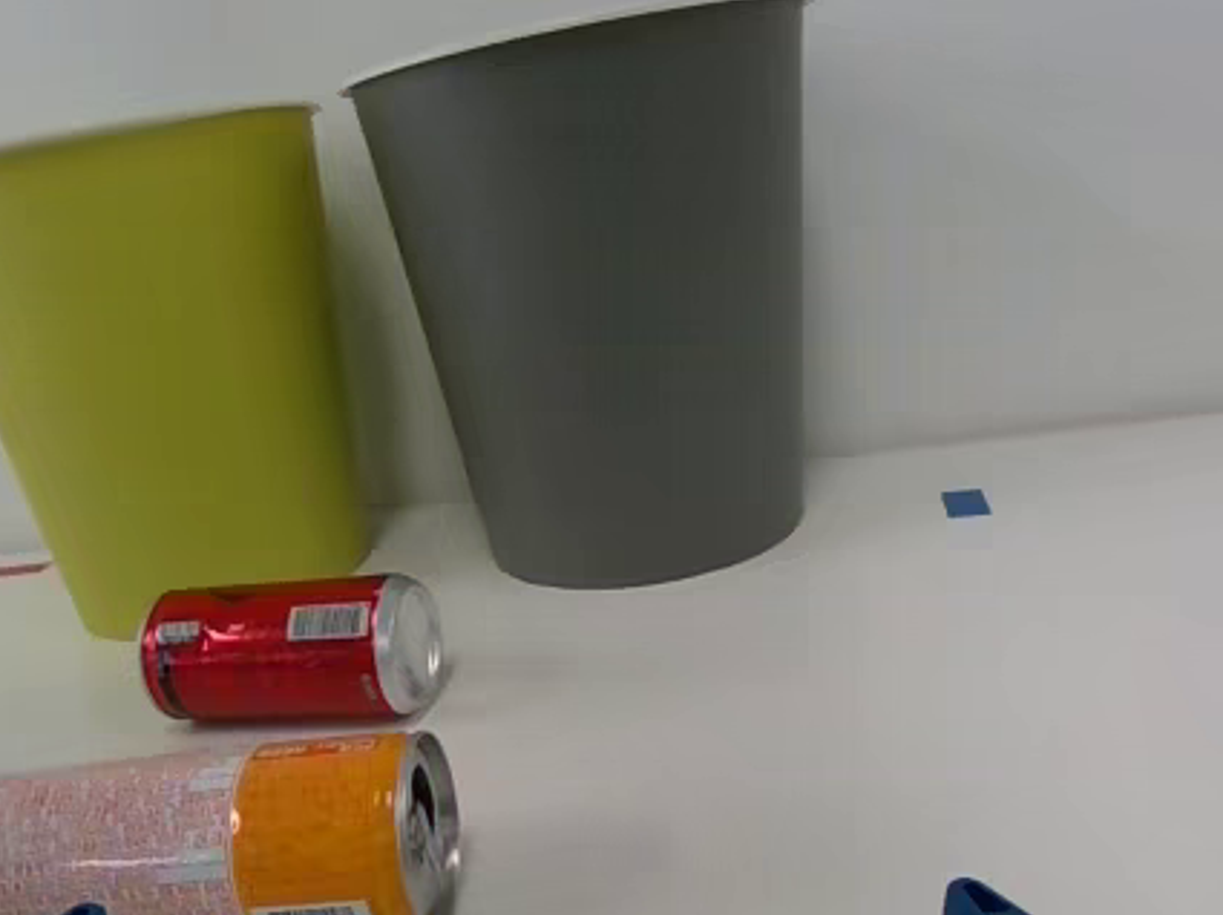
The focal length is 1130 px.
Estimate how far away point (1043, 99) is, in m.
0.55
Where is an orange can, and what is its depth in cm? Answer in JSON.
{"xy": [202, 844], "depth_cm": 28.2}
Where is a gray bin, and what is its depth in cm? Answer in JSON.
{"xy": [608, 297], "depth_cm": 45.1}
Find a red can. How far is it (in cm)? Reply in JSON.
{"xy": [289, 654], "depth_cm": 40.6}
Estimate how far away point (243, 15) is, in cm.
58.3
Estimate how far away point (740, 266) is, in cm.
46.2
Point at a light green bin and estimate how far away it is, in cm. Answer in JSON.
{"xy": [148, 366], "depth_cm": 49.2}
